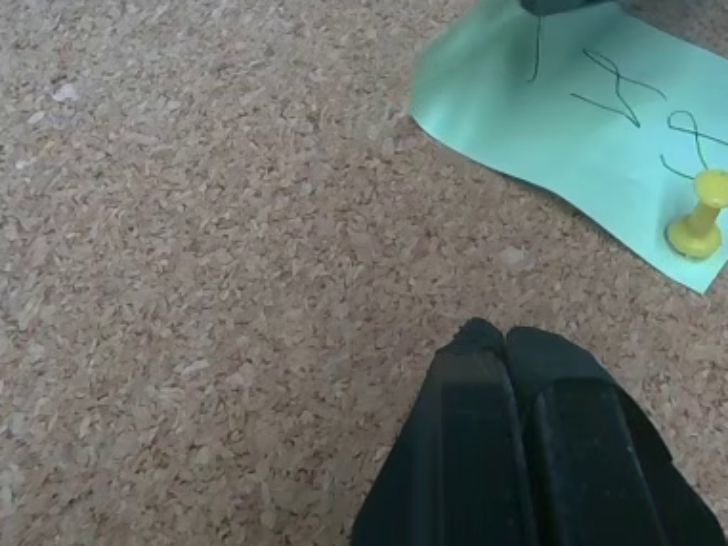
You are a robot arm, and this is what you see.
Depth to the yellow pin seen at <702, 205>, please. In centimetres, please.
Approximately 10.7 centimetres.
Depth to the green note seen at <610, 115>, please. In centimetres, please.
Approximately 13.1 centimetres.
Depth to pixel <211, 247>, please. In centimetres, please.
Approximately 12.0 centimetres.
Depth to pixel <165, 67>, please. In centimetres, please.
Approximately 14.4 centimetres.
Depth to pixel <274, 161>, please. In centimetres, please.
Approximately 12.9 centimetres.
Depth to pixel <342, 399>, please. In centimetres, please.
Approximately 10.5 centimetres.
